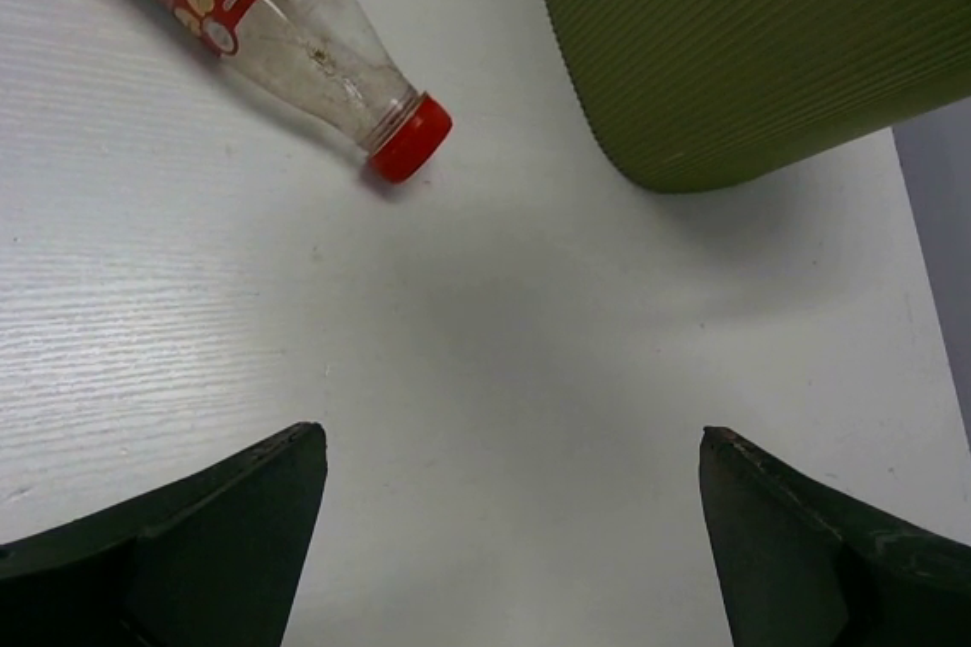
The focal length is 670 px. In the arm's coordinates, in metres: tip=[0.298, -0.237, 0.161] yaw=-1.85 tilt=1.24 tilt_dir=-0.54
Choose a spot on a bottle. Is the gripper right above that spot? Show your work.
Bottle: pixel (275, 12)
Going straight down, the gripper lands at: (293, 486)
Gap right in the image ≈ -0.039 m
Gap up in the image ≈ 0.170 m
Image right, in the arm's axes = (cos(yaw), sin(yaw)) = (cos(-1.85), sin(-1.85)) = (-0.276, -0.961)
Image up, in the arm's axes = (-sin(yaw), cos(yaw)) = (0.961, -0.276)
Move = gap right * image right + gap up * image up = -0.039 * (-0.276, -0.961) + 0.170 * (0.961, -0.276) = (0.174, -0.009) m
Target = tip + move = (0.298, -0.237) + (0.174, -0.009) = (0.472, -0.246) m
Distance to move = sqrt(0.174^2 + (-0.009)^2) = 0.174 m
Lined up (within 0.02 m)? 0.174 >= 0.02, so no
